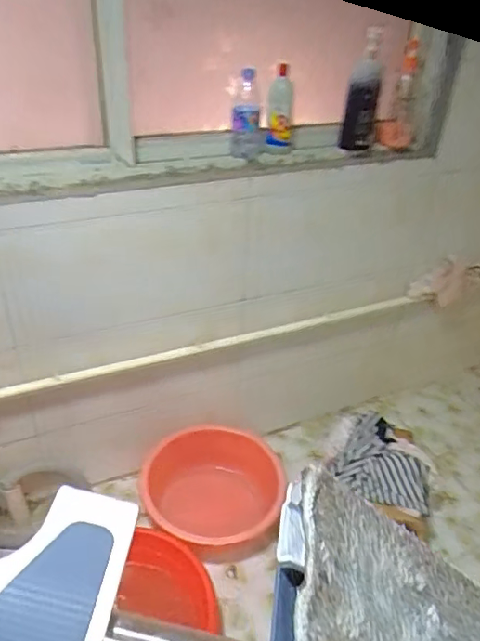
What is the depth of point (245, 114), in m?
1.254
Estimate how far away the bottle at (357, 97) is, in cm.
133.2
